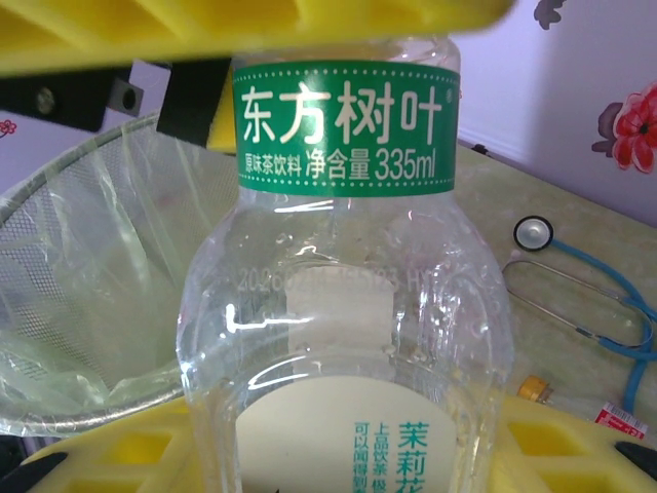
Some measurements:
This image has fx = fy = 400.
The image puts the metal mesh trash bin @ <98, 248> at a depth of 348 millimetres.
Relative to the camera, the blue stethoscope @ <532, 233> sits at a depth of 507 millimetres.
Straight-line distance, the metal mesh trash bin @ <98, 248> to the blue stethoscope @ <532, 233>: 488 millimetres.
